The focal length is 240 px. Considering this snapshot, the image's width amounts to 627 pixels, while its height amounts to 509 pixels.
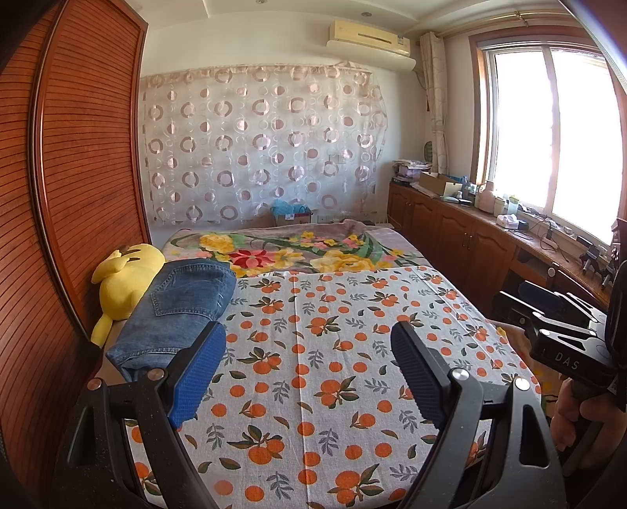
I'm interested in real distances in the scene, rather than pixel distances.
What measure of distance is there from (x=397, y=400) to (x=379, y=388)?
1.18 inches

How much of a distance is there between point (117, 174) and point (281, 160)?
1377 millimetres

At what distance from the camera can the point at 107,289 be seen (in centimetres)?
55.2

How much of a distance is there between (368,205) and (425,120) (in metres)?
1.113

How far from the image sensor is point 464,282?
4.541 feet

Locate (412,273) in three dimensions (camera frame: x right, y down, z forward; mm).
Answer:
(256, 23, 557)

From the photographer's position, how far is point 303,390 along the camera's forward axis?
284 mm

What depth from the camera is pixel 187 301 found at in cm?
35.7

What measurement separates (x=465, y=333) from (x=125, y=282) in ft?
2.899

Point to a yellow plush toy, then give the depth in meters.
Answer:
[125, 278], 0.597 meters

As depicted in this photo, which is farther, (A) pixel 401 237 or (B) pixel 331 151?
(B) pixel 331 151

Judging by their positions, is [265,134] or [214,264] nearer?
[214,264]

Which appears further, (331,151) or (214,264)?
(331,151)

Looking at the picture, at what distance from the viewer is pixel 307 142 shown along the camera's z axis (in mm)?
1866

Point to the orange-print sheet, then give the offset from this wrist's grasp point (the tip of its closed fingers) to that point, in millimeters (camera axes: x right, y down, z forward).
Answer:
[333,371], offset (35, 116, 184)

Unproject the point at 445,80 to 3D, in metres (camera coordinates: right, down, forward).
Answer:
(1.246, -1.663, 1.455)

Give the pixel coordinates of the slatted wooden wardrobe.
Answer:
(78,195)

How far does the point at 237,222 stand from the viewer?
205.4cm

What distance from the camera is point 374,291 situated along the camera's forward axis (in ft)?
1.610

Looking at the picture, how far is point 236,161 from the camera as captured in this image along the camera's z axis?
5.964 feet
